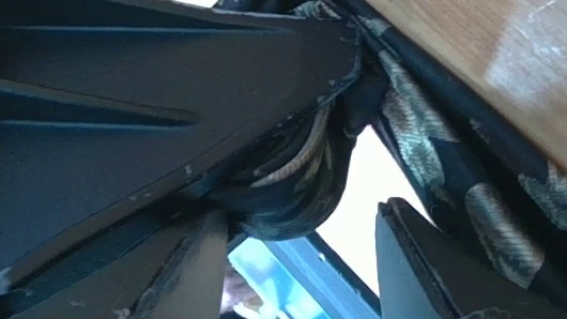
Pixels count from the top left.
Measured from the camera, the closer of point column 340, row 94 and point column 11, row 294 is point column 11, row 294.
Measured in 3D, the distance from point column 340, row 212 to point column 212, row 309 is 14.3 cm.
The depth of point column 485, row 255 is 13.1 cm.
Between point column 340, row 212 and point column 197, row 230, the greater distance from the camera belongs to point column 340, row 212.
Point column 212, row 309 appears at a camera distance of 13.1 cm.
